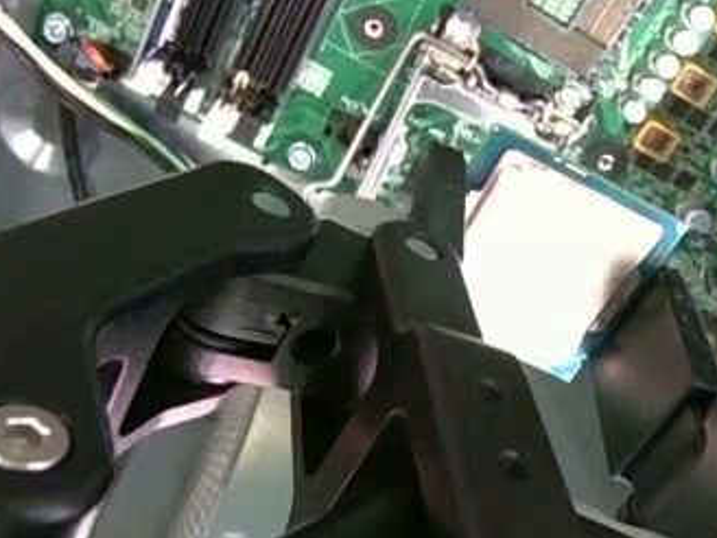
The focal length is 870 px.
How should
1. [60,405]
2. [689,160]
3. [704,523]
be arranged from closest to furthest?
[60,405]
[704,523]
[689,160]

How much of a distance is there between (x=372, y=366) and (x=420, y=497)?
0.029 meters

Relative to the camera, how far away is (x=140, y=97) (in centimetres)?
25.9

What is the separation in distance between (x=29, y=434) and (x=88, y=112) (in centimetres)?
20.1

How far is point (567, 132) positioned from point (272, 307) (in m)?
0.155

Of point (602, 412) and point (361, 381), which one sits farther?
point (602, 412)

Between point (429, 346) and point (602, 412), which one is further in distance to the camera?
point (602, 412)

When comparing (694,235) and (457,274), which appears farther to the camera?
(694,235)

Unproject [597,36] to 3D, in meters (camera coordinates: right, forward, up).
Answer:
(0.063, 0.225, 0.062)

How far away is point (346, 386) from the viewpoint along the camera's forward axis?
0.365ft

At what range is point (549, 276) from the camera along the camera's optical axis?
145 millimetres

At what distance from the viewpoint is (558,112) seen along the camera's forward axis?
0.776 ft

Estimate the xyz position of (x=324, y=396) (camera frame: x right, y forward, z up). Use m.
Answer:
(-0.004, 0.113, -0.017)

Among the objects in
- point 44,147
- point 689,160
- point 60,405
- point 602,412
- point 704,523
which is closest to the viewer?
point 60,405

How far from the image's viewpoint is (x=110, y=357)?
0.088 m

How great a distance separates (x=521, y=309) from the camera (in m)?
0.149

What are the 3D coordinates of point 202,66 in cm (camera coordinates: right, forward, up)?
(-4.0, 23.7, 5.3)

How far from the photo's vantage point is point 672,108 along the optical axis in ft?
0.766

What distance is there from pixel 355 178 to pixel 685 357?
14.6cm

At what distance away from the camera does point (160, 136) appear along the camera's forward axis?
0.265 metres

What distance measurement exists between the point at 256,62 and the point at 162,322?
15.9 cm

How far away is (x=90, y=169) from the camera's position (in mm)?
280

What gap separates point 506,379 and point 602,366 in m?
0.065
